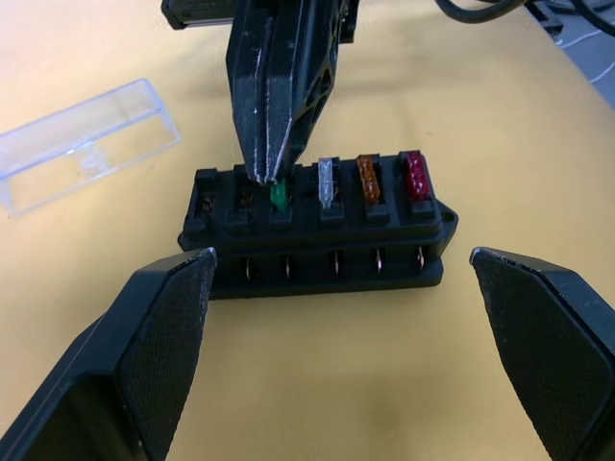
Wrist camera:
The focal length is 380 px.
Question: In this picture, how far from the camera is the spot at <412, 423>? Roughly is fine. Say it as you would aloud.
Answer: eleven centimetres

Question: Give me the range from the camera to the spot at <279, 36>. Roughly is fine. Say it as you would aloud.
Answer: eleven centimetres

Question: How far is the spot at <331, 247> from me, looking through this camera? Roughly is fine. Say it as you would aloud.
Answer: thirteen centimetres

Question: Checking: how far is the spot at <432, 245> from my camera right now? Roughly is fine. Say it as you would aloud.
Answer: thirteen centimetres

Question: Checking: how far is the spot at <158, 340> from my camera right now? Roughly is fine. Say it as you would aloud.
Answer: seven centimetres

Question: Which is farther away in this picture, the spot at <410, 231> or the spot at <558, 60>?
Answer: the spot at <558, 60>

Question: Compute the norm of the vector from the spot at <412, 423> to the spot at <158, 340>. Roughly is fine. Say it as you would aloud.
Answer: eight centimetres

